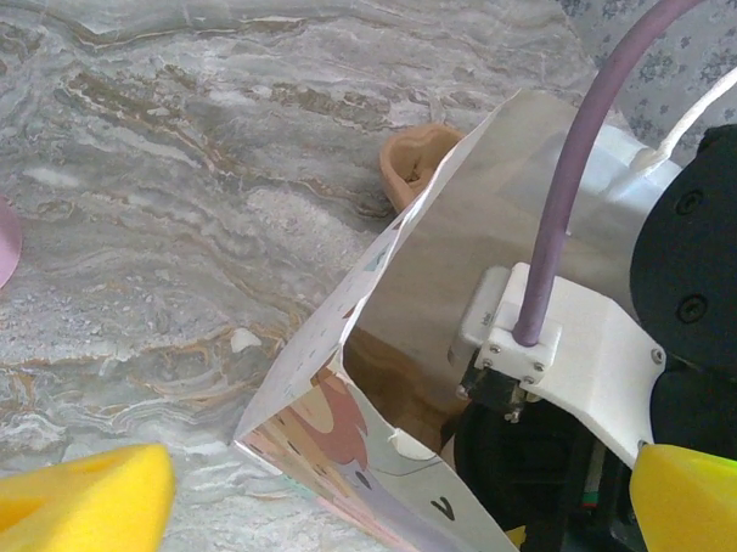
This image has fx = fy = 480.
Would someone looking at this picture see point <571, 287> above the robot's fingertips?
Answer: Yes.
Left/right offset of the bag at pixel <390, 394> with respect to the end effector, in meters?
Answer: Left: 0.007 m.
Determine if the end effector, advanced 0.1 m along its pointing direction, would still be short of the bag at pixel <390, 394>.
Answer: Yes.
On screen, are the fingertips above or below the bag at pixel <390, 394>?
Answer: Below.
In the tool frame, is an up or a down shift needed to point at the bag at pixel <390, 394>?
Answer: Down.
